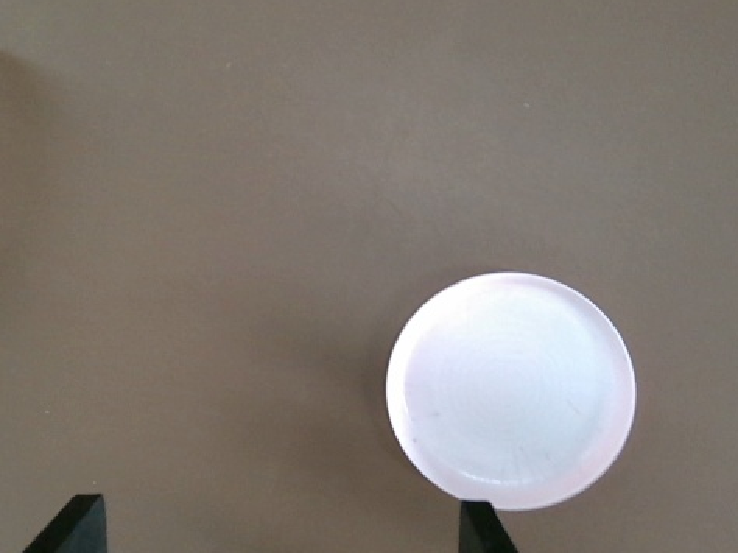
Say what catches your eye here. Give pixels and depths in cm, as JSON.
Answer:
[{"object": "pink plate", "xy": [509, 390], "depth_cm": 48.1}]

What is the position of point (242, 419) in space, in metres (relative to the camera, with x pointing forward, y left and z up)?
(0.509, 0.109, -0.123)

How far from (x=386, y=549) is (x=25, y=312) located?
15.08 inches

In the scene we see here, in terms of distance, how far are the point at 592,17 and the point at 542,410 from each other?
0.984 ft

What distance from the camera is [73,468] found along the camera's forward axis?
527 mm

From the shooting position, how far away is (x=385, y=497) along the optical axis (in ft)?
1.636

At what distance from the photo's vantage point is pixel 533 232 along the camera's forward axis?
1.563ft

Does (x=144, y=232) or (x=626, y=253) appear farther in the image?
(x=144, y=232)

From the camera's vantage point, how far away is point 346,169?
0.490 m

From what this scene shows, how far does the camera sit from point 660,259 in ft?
1.532

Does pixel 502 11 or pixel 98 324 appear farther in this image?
pixel 98 324

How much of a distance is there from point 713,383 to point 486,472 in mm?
183

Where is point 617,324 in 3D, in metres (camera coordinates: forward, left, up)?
(0.472, -0.189, -0.037)

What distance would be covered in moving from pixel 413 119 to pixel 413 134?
1.2 cm

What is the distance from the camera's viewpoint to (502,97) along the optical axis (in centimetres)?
47.4

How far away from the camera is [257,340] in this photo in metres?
0.504

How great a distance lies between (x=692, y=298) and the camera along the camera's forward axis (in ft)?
1.528
